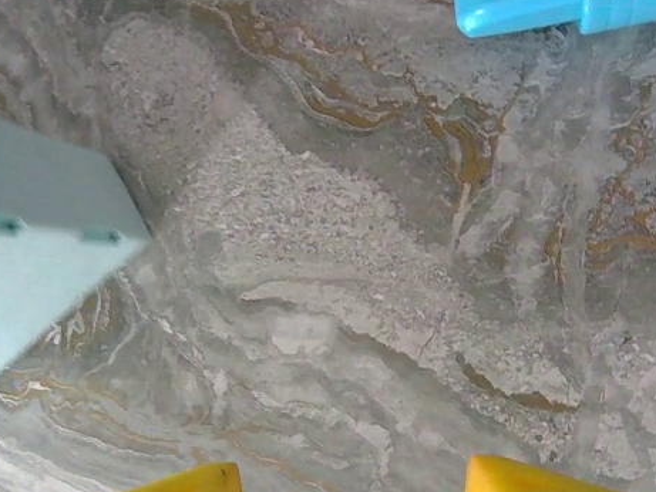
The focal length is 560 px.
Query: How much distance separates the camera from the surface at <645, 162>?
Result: 16.9 cm.
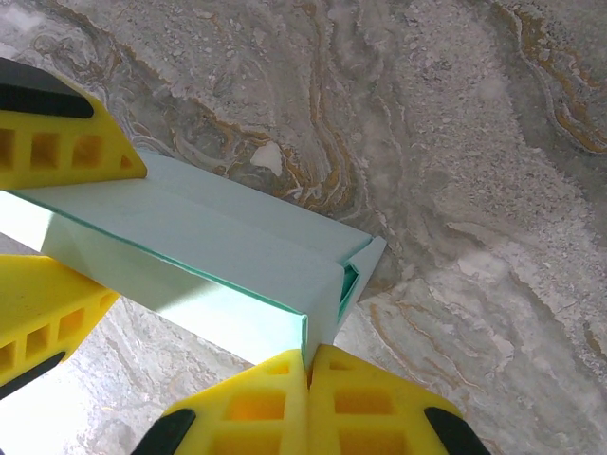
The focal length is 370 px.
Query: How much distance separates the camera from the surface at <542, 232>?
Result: 18.6 cm.
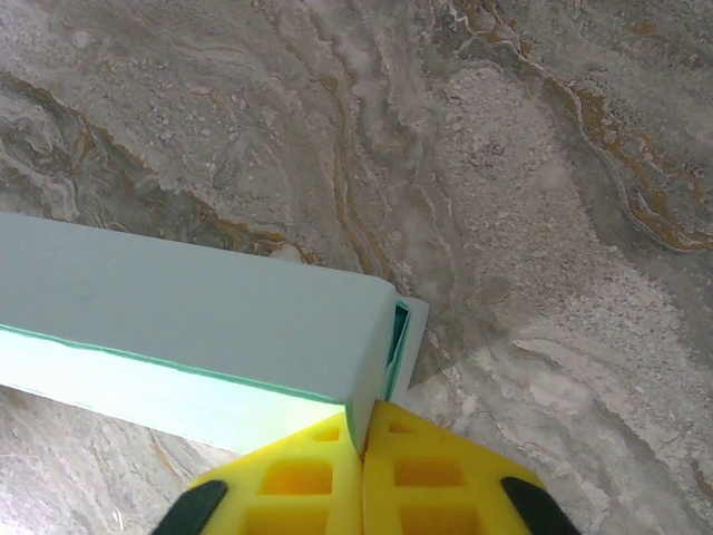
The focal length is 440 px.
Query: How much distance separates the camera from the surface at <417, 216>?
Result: 19.9 cm.
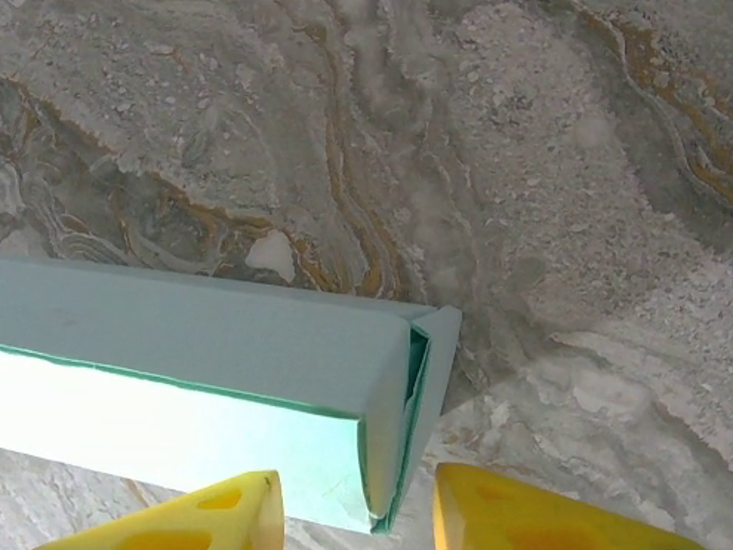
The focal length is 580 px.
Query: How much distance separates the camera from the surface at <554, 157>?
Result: 20.9 cm.
